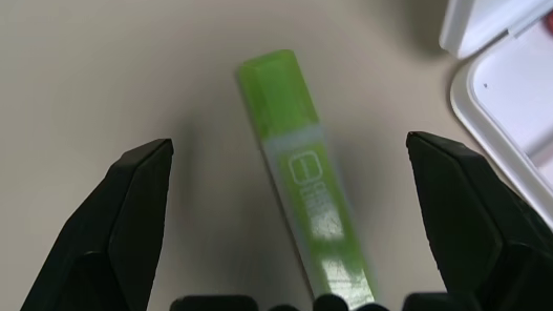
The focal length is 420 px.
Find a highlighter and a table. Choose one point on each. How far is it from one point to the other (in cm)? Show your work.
Highlighter: at (306, 181), depth ≈ 15.9 cm
Table: at (62, 19), depth ≈ 18.2 cm
Difference across the image ≈ 12.5 cm
Depth difference = 18.2 - 15.9 = 2.3 cm
Straight-line distance = √(difference across the image² + depth difference²) = √(12.5² + 2.3²) = 12.7 cm
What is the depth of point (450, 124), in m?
0.17
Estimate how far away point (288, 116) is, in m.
0.17
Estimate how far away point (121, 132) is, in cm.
17.3
